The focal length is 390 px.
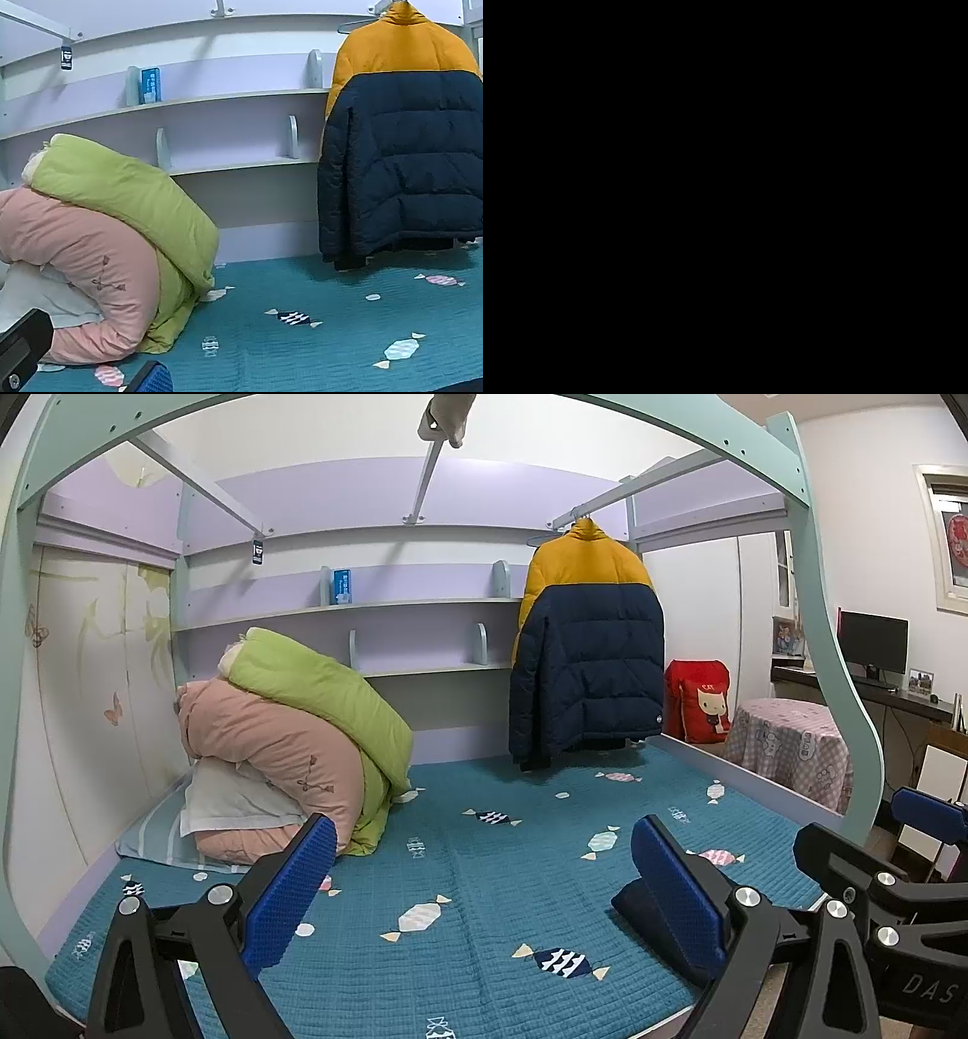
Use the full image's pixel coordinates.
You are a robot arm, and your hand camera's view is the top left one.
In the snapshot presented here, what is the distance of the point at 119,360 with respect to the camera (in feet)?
2.929

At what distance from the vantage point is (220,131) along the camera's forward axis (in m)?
1.329

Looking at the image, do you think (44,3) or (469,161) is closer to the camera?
(469,161)

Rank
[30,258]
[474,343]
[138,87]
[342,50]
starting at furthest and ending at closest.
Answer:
[138,87]
[342,50]
[30,258]
[474,343]

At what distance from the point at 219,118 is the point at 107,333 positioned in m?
0.775

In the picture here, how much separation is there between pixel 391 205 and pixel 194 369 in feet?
2.338

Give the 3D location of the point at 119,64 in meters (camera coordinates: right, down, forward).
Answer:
(-0.444, -0.470, 1.296)

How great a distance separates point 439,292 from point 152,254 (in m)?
0.808

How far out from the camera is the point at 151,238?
965 mm

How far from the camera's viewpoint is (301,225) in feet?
4.691

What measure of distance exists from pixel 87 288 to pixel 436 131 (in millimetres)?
1022

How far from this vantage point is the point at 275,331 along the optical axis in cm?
95.2

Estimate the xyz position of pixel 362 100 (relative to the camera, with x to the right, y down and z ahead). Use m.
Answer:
(0.312, -0.263, 1.006)

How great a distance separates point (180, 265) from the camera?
3.286ft

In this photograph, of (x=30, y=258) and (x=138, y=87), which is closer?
(x=30, y=258)

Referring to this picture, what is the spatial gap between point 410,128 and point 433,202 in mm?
234

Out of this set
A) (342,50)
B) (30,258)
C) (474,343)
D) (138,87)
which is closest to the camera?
(474,343)

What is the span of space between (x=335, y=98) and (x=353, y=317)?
598 millimetres

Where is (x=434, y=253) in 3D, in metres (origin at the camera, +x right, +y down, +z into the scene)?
(0.693, 0.198, 1.290)

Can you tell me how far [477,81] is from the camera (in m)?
0.980

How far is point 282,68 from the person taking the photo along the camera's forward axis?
51.34 inches

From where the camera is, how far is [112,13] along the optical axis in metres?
1.225

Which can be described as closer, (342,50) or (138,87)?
(342,50)
